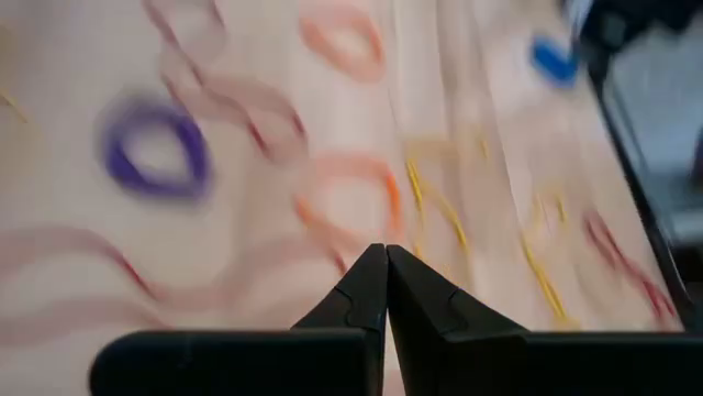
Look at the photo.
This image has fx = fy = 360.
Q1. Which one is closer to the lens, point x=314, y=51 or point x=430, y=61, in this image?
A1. point x=314, y=51

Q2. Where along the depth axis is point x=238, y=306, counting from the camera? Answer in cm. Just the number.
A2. 15.8

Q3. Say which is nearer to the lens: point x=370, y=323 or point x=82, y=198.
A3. point x=370, y=323

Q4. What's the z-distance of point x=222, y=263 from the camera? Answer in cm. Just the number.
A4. 16.3

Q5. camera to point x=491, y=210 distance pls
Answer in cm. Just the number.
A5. 24.5

